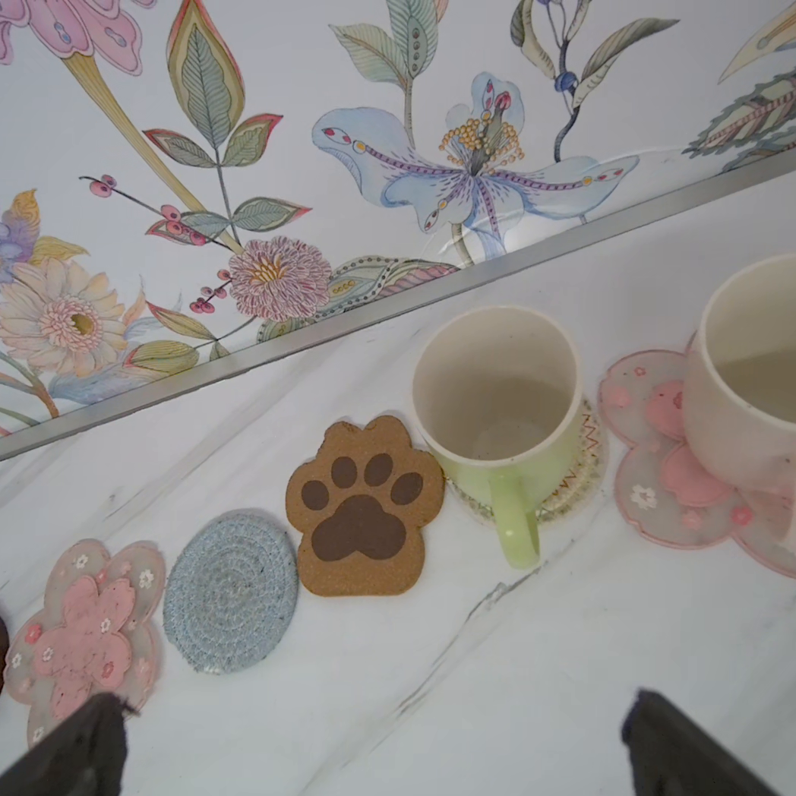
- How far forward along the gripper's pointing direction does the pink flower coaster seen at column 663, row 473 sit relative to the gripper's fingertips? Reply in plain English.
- The approach-axis offset between the TCP and the pink flower coaster seen at column 663, row 473 is 194 millimetres.
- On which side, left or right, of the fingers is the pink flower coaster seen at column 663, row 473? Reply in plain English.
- From the hand's current position, the pink flower coaster seen at column 663, row 473 is to the right.
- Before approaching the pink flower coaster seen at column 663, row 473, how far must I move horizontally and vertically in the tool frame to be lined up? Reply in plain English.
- The alignment correction needed for the pink flower coaster seen at column 663, row 473 in the gripper frame is 176 millimetres to the right and 69 millimetres down.
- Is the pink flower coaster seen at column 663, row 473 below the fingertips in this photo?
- No.
